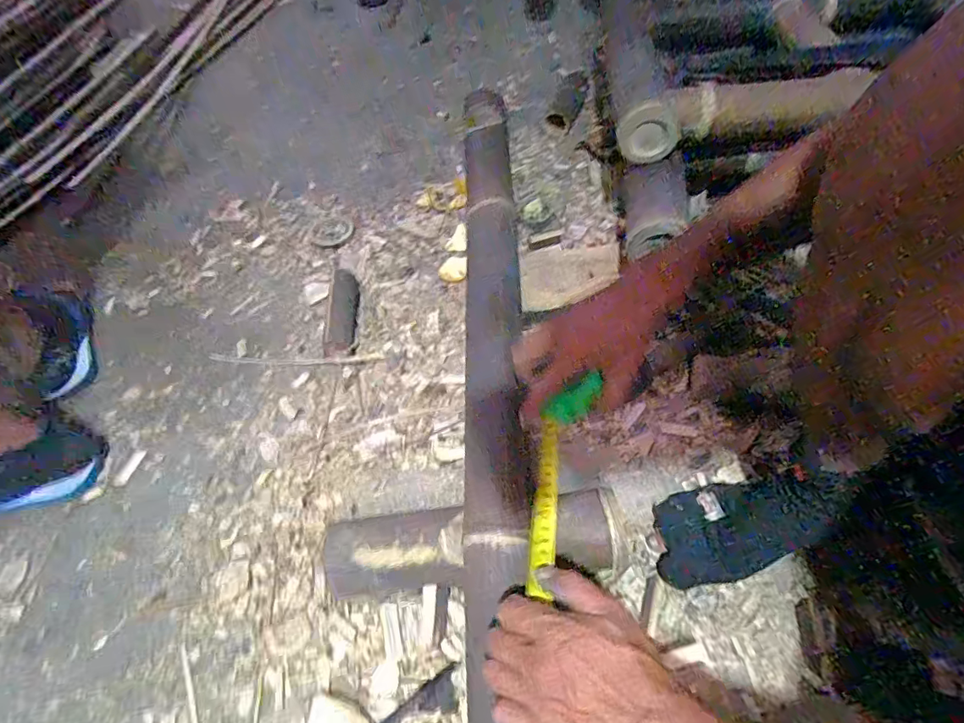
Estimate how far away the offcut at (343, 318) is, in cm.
72.4
